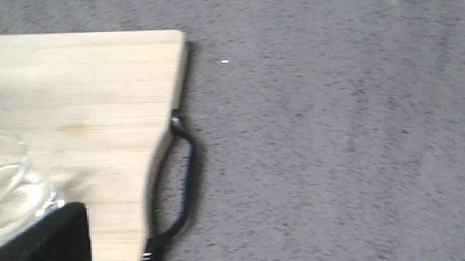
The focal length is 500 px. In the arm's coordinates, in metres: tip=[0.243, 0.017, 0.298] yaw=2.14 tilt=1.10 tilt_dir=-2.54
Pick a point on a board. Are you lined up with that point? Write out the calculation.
Board: at (89, 98)
Spot straight below the gripper: below the image
Error right in the image ≈ -0.153 m
Error up in the image ≈ 0.199 m
Image right, in the arm's axes = (cos(yaw), sin(yaw)) = (cos(2.14), sin(2.14)) = (-0.539, 0.842)
Image up, in the arm's axes = (-sin(yaw), cos(yaw)) = (-0.842, -0.539)
Move = error right × image right + error up × image up = -0.153 × (-0.539, 0.842) + 0.199 × (-0.842, -0.539) = (-0.085, -0.236) m
Goal = tip + move = (0.243, 0.017) + (-0.085, -0.236) = (0.158, -0.219) m
Length of the move = √((-0.085)² + (-0.236)²) = 0.251 m
Lined up (within 0.02 m)? 0.251 ≥ 0.02, so no
